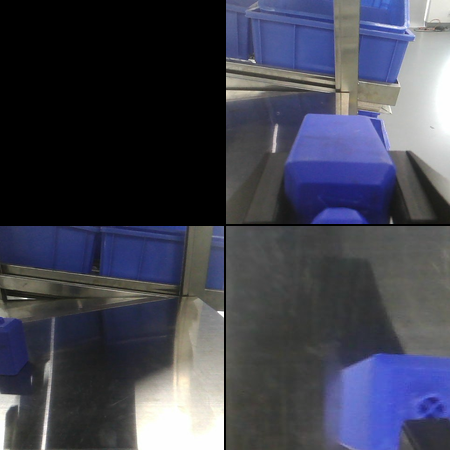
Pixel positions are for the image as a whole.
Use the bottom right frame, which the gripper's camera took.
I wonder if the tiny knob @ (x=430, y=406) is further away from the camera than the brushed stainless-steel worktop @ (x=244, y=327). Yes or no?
No.
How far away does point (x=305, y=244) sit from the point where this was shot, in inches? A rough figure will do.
About 11 in.
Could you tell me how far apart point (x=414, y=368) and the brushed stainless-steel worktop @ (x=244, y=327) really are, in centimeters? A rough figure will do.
About 11 cm.
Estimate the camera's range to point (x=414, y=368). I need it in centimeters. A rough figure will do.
About 19 cm.
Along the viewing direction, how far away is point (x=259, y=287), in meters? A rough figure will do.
About 0.26 m.
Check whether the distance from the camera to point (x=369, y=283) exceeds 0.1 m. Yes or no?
Yes.
